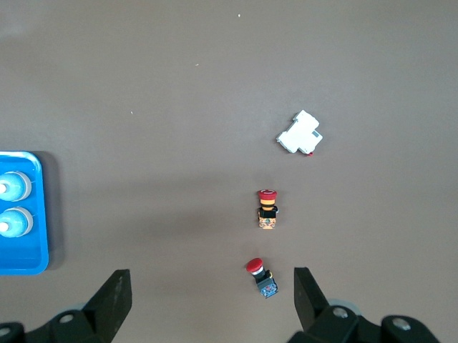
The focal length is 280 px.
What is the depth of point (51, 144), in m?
0.585
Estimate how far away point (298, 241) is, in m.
0.594
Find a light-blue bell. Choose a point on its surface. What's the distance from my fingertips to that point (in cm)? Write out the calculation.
Where the fingertips would meet: at (212, 273), depth ≈ 16.4 cm
Light-blue bell: at (15, 182), depth ≈ 55.3 cm
Forward = object depth - fingertip depth = 55.3 - 16.4 = 38.9 cm
Right of the fingertips ≈ -42.3 cm
Down from the fingertips ≈ -4.0 cm
Distance = sqrt(forward^2 + right^2 + down^2) = sqrt(38.9^2 + (-42.3)^2 + (-4.0)^2) = 57.6 cm
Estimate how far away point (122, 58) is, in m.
0.562
